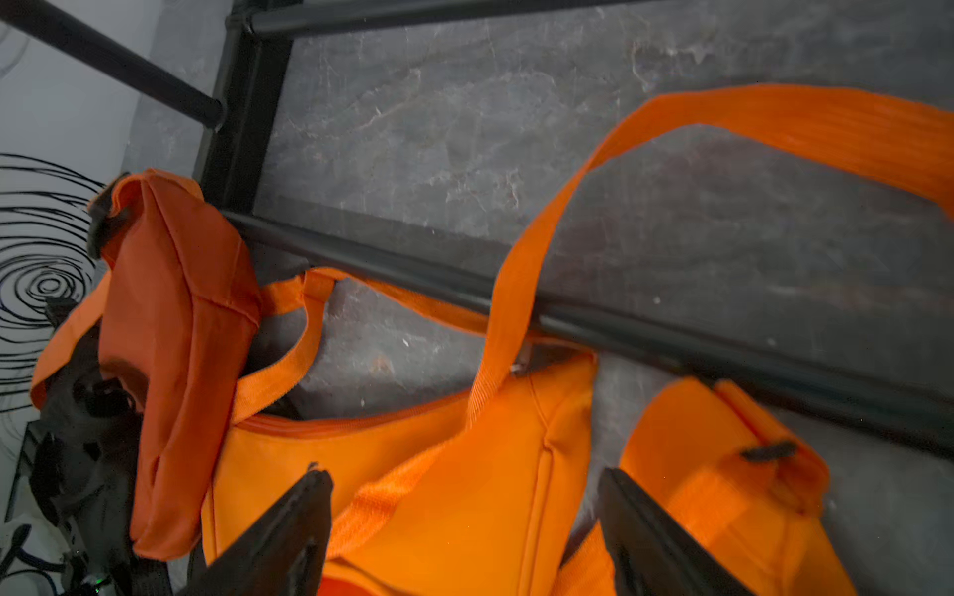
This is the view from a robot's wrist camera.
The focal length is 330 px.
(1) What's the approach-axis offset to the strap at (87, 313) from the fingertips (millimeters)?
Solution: 216
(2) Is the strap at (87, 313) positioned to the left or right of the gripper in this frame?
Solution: left
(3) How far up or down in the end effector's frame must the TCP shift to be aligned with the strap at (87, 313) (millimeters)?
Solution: 70 down
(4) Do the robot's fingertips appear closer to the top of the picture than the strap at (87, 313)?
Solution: no
